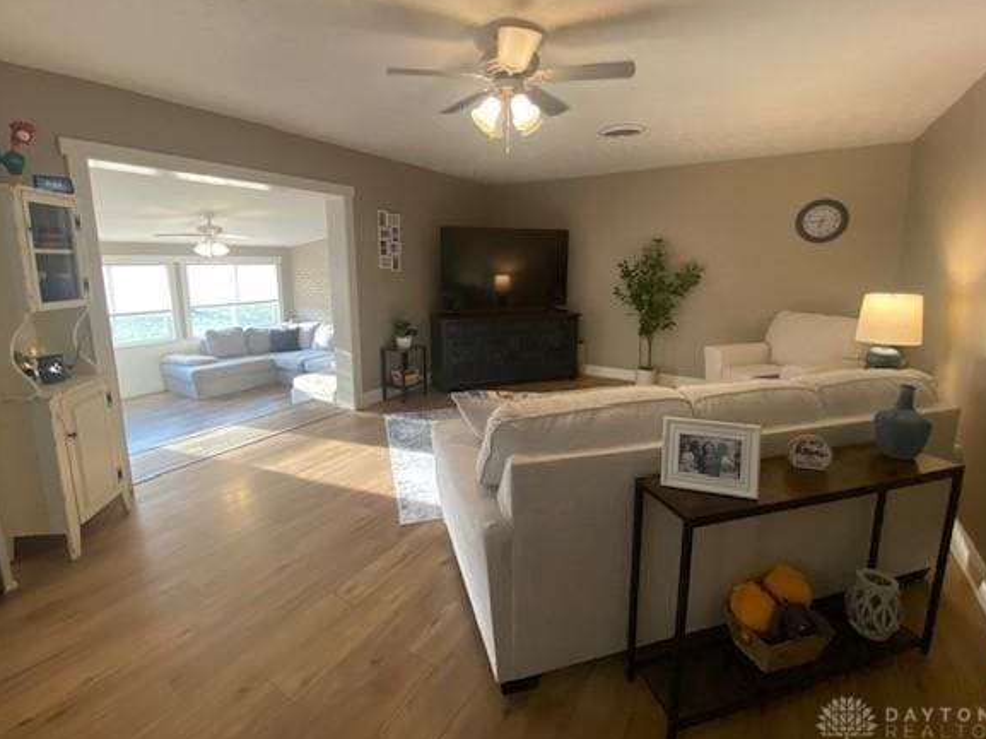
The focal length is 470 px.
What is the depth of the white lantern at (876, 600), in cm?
157.5
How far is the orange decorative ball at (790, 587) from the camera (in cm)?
154.9
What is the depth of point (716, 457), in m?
1.35
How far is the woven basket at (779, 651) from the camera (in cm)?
145.4
